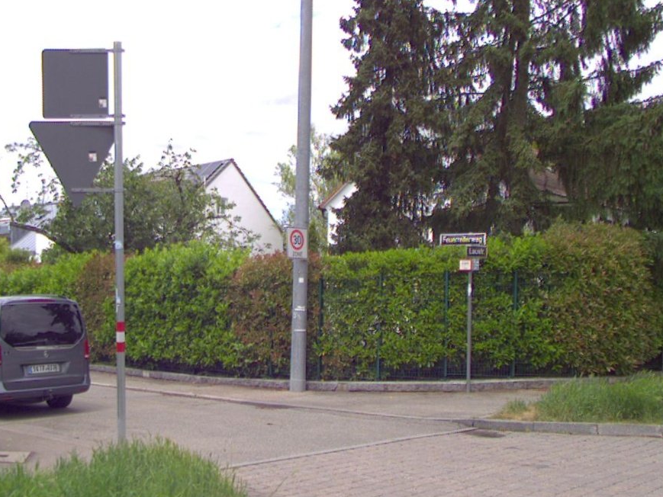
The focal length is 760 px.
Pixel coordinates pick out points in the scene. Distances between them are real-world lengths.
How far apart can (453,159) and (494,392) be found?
237 inches

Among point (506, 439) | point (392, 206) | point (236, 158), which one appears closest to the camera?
point (506, 439)

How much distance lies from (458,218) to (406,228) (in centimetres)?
188

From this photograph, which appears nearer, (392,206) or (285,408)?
(285,408)

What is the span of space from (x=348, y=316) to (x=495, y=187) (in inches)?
180

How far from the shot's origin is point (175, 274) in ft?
57.0

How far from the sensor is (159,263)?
718 inches

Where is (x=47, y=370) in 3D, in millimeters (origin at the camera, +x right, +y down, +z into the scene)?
(-4422, 1835, 11242)

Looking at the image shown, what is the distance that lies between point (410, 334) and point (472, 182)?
11.6ft

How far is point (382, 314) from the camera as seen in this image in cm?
1460

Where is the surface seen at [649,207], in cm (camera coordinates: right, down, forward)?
(693, -82, 1877)

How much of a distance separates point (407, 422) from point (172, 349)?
8.07 meters

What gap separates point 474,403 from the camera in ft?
41.7

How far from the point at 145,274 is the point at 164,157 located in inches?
179

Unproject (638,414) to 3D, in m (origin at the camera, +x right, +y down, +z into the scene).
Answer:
(4.08, 2.19, 11.19)

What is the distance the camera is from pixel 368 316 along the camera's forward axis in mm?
14748

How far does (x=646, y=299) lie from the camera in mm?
15887

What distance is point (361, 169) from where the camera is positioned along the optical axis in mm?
16464

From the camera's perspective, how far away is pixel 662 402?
1136 centimetres

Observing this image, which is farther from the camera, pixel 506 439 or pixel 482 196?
pixel 482 196

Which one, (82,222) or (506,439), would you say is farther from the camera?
(82,222)

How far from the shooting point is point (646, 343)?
52.0ft

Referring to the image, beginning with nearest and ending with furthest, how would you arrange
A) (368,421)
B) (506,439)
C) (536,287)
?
(506,439)
(368,421)
(536,287)
